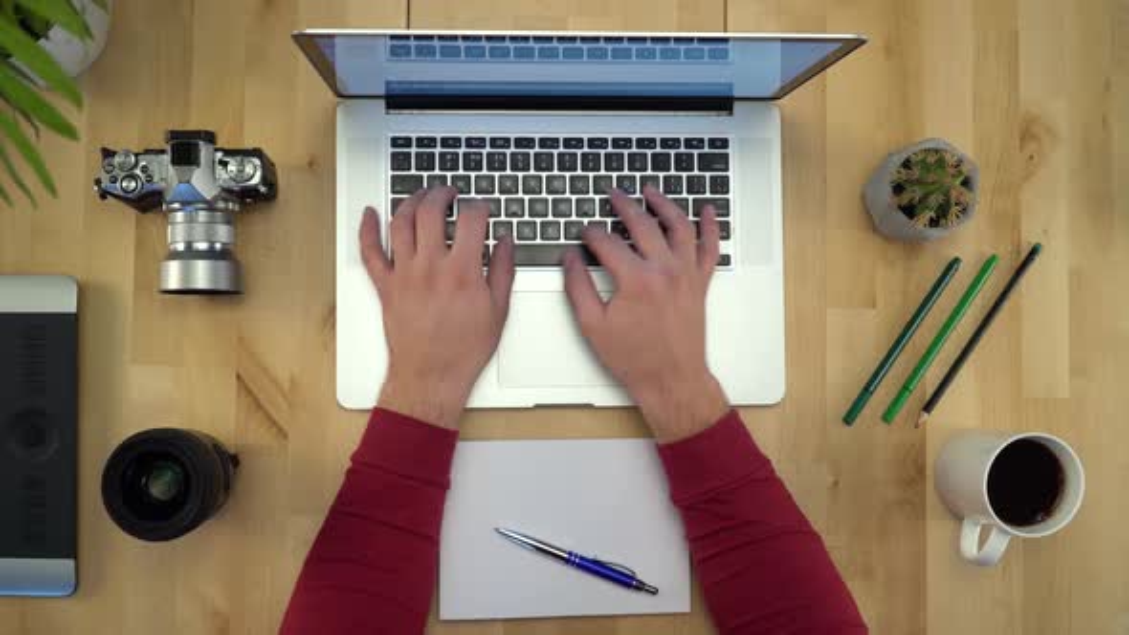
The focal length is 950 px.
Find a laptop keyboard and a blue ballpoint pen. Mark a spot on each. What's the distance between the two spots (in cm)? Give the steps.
Laptop keyboard: at (565, 184), depth ~ 76.8 cm
Blue ballpoint pen: at (580, 561), depth ~ 76.7 cm
Gap across the image ~ 30.3 cm
Depth gap = 76.8 - 76.7 = 0.1 cm
Total distance = sqrt(gap across the image**2 + depth gap**2) = sqrt(30.3**2 + 0.1**2) = 30.3 cm
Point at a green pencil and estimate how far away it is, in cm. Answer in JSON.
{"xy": [940, 339], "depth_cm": 79.5}
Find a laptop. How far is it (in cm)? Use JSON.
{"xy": [563, 178], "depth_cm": 76.8}
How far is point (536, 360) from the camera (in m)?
0.77
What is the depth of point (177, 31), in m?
0.78
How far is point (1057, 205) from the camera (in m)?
0.82
